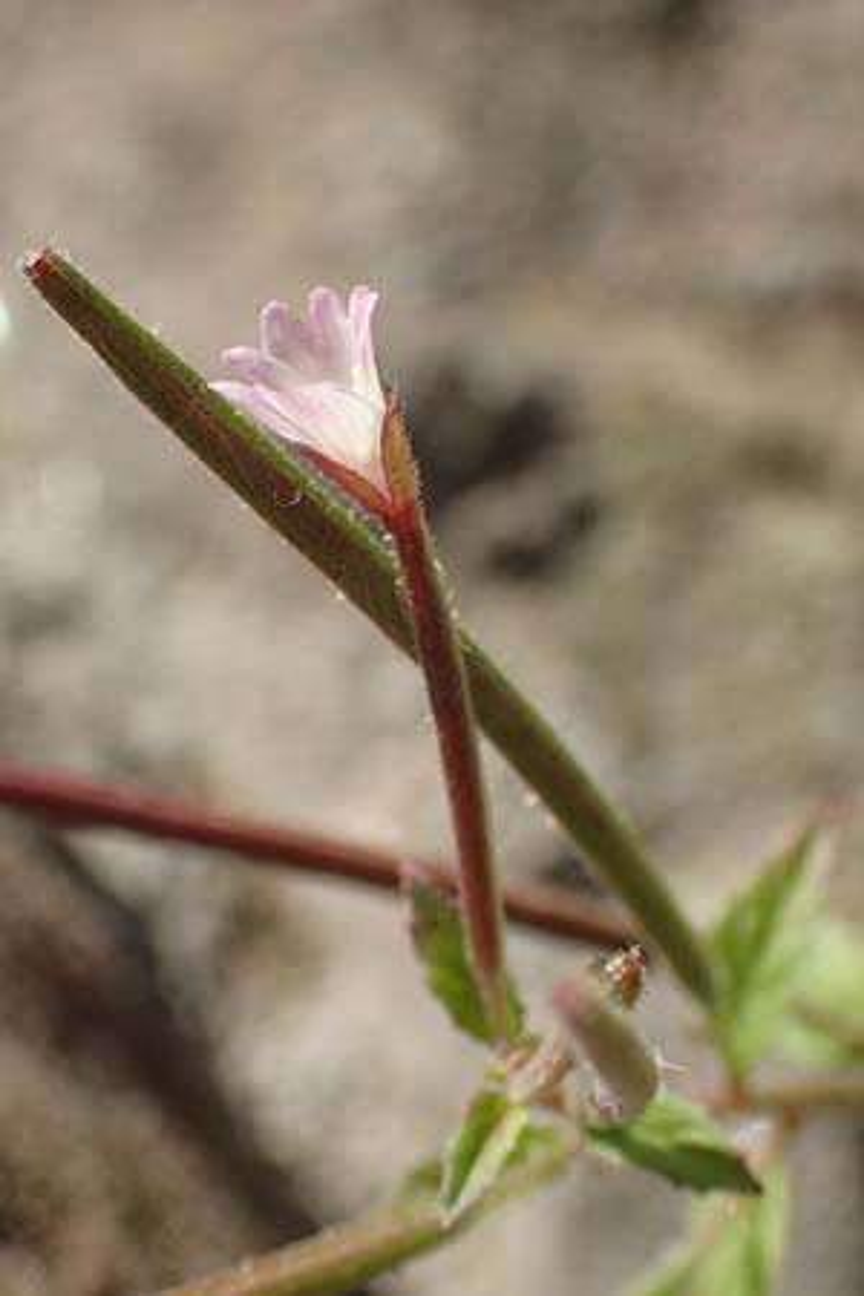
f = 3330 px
Longest visible extent of the reddish stem at (456, 753), in cm? ~2.2 centimetres
Determine the physical width of the serrated green leaf at (764, 951). [cm] ~0.5 centimetres
How far is the reddish stem at (456, 753) from where the picture was taken, in cm? ~13.7 centimetres
Which is the more faraway one, the flower petal at (364, 344) or the serrated green leaf at (764, 951)? the serrated green leaf
